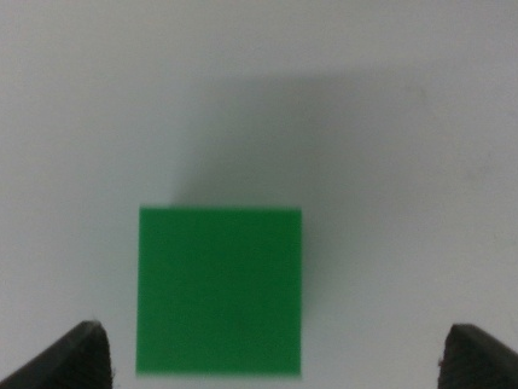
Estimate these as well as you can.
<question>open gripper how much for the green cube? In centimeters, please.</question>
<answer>5.4 centimetres</answer>
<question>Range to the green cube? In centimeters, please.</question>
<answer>16.5 centimetres</answer>
